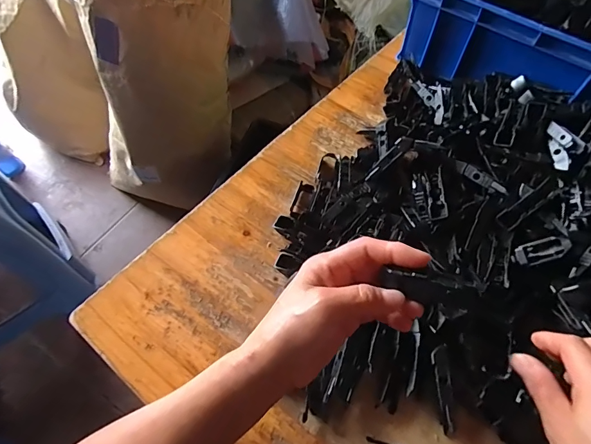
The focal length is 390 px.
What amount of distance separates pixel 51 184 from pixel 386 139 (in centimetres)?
126.7

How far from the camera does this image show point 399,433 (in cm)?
33.6

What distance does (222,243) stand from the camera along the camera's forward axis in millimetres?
416

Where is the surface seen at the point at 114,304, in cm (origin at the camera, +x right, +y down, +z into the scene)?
(-17.1, 7.7, 37.7)

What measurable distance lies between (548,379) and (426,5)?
461mm

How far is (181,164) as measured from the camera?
3.556ft

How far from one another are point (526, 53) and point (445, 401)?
0.47 m

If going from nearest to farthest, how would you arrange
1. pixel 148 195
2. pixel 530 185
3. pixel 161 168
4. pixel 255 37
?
pixel 530 185 → pixel 161 168 → pixel 148 195 → pixel 255 37

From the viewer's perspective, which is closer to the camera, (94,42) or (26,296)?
(94,42)

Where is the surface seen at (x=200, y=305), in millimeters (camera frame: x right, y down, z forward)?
(-91, 79, 381)

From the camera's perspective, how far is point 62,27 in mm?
1268

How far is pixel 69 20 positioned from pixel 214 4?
69.4 cm

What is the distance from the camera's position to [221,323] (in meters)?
0.37

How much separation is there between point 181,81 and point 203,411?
33.52 inches

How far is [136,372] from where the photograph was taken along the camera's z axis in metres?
0.34

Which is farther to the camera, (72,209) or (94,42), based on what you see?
(72,209)

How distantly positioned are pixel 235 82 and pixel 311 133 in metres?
0.99

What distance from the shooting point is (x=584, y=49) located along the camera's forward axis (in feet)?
1.40

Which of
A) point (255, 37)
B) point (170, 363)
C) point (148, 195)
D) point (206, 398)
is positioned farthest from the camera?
point (255, 37)

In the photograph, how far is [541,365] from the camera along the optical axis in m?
0.30

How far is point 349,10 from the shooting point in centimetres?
131.7

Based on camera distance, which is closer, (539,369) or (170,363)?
(539,369)

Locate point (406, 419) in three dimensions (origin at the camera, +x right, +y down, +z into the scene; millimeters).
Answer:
(93, 166, 341)
